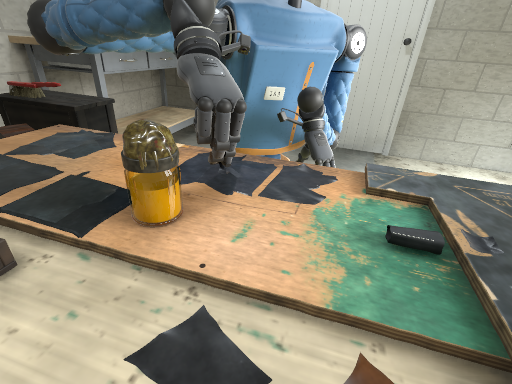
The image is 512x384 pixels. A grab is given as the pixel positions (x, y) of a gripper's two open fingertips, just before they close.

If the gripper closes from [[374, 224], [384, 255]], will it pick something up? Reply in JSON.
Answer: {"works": false, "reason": "slips"}

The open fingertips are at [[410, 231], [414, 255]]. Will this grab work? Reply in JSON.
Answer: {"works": true}

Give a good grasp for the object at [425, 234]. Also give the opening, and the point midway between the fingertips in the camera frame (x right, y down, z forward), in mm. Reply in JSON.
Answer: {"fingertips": [[413, 263], [415, 226]], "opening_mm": 71, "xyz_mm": [164, 53, 280]}

